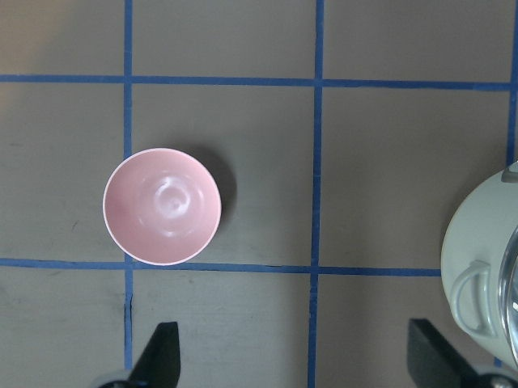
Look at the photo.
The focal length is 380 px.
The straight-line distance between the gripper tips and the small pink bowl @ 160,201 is 14in.
